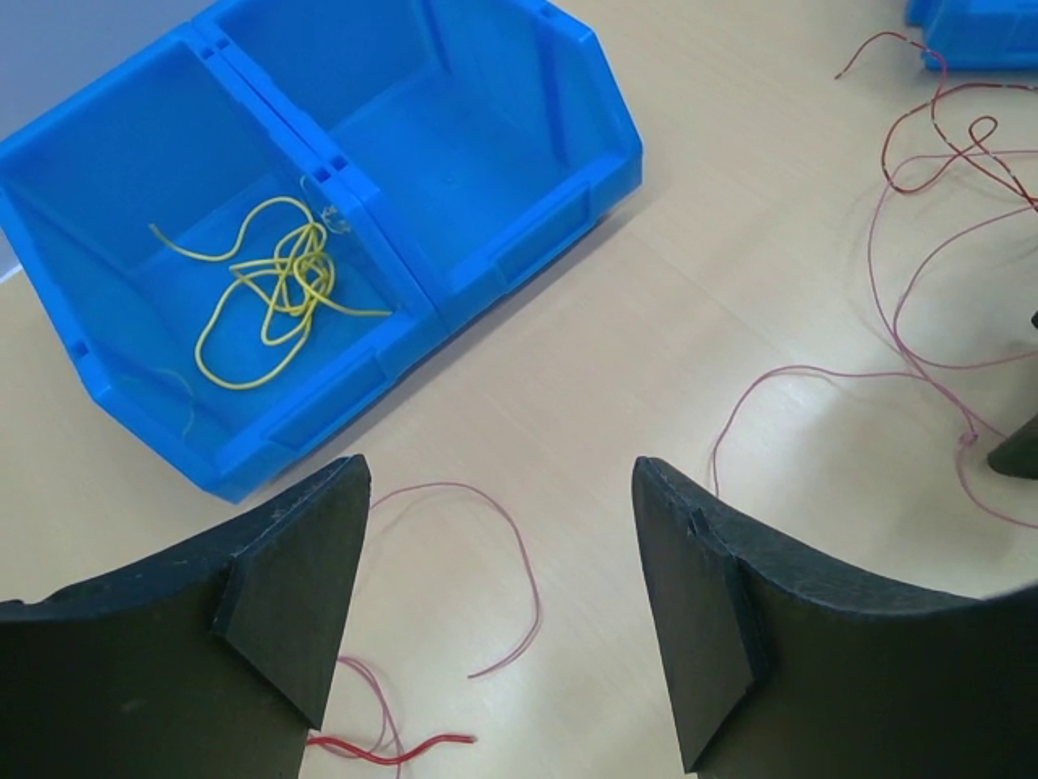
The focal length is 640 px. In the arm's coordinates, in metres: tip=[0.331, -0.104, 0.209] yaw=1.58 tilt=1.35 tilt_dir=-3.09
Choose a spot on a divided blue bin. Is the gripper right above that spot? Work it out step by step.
Divided blue bin: pixel (978, 33)
Spot straight below the gripper: (580, 597)
Gap right in the picture ≈ 0.256 m
Gap up in the picture ≈ 0.308 m
Picture right, in the arm's axes = (cos(yaw), sin(yaw)) = (cos(1.58), sin(1.58)) = (-0.009, 1.000)
Picture up, in the arm's axes = (-sin(yaw), cos(yaw)) = (-1.000, -0.009)
Move = gap right * picture right + gap up * picture up = 0.256 * (-0.009, 1.000) + 0.308 * (-1.000, -0.009) = (-0.310, 0.253) m
Goal = tip + move = (0.331, -0.104) + (-0.310, 0.253) = (0.021, 0.149) m
Distance to move = sqrt((-0.310)^2 + 0.253^2) = 0.400 m
Lined up (within 0.02 m)? 0.400 >= 0.02, so no
